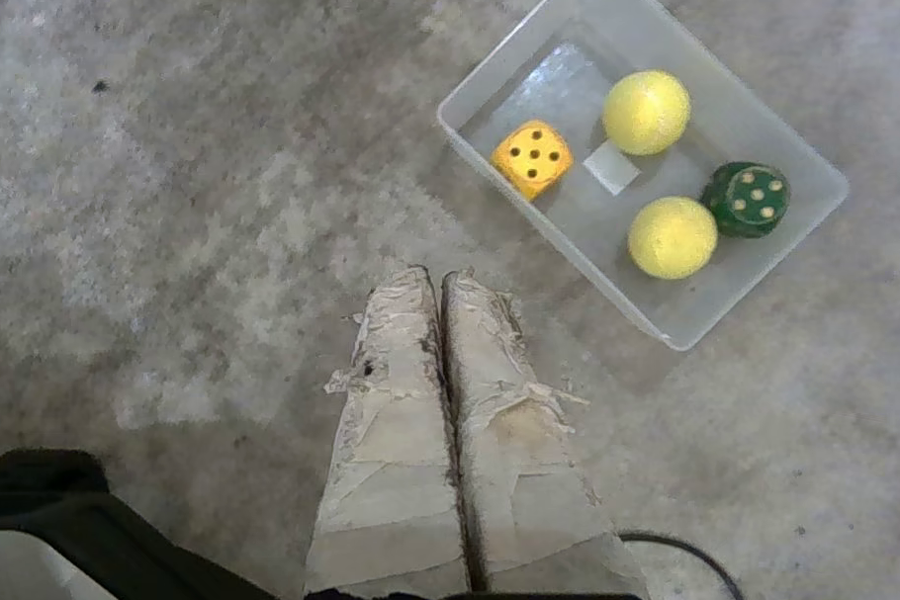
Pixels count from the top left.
**Question:** xyz of the tennis ball relative to the camera, in millimeters, axes x right, y down, z forward.
**Answer:** 210, -178, 490

